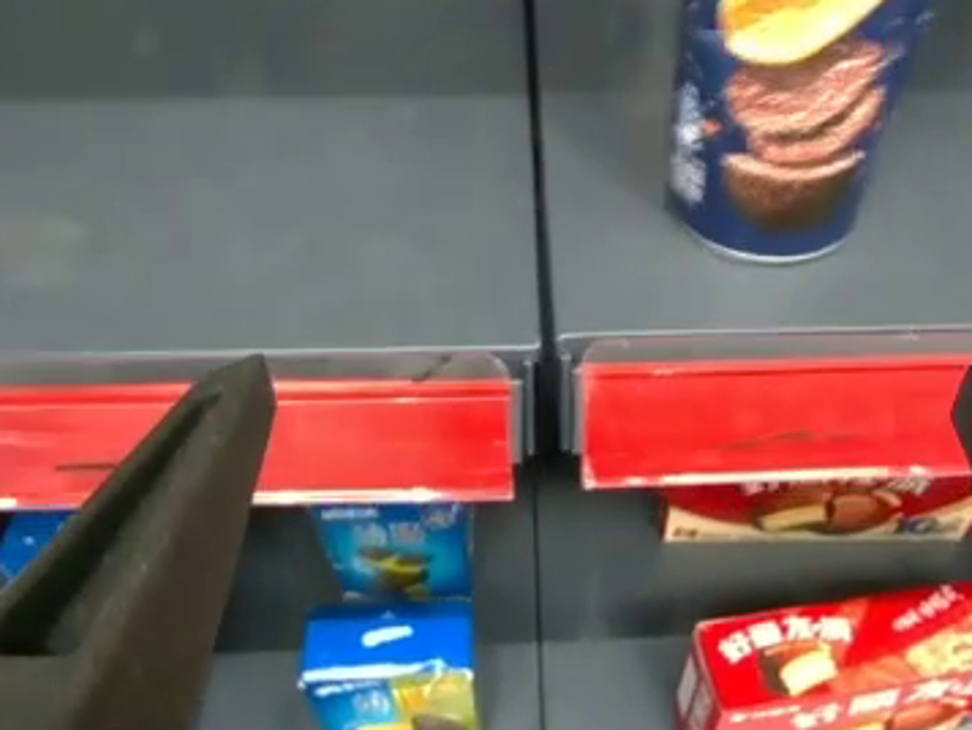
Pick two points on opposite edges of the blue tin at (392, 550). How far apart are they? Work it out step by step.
Actual span ~ 10.0 cm
Endpoints: (325, 550), (469, 550)
Apparent span = 469 - 325 = 144 px
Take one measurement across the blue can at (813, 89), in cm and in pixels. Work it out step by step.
Actual span ~ 6.4 cm
Endpoints: (676, 76), (893, 98)
Apparent span = sqrt((893 - 676)**2 + (98 - 76)**2) = 218 px
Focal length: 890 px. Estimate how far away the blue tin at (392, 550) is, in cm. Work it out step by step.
Depth = focal length * actual span / apparent span = 890 * 10.0 / 144 = 61.8 cm
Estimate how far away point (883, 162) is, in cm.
33.3
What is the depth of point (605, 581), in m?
0.670
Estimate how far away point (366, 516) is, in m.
0.579
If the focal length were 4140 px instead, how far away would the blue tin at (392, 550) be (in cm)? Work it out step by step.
Depth = focal length * actual span / apparent span = 4140 * 10.0 / 144 = 287.5 cm
